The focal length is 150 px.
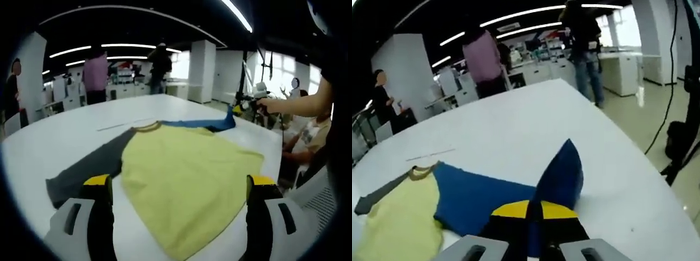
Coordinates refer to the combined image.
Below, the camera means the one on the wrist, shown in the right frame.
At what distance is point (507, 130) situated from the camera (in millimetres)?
443

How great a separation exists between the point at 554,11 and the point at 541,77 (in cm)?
429.0

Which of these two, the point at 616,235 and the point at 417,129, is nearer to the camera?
the point at 616,235

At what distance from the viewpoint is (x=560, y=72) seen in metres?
2.089

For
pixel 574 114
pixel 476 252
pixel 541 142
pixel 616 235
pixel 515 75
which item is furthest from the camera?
pixel 515 75

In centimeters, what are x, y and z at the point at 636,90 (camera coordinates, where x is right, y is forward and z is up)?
(201.9, 216.8, 74.2)

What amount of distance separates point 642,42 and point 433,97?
4.943 m

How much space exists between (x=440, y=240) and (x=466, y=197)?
0.098 meters

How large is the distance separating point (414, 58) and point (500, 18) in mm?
2961

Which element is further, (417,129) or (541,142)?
(417,129)

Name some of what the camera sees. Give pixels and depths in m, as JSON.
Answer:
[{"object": "white table", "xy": [508, 119], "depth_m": 0.515}, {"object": "blue sleeve", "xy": [501, 194], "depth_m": 0.233}]

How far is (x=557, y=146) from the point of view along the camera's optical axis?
12.21 inches

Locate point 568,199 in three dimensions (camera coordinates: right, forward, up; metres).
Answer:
(0.043, 0.137, -0.070)

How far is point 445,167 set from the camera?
0.342 meters

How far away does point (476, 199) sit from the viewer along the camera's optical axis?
23.3 cm

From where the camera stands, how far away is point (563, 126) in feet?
1.235

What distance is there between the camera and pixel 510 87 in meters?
2.100

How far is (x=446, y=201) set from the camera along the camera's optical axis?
0.771 feet
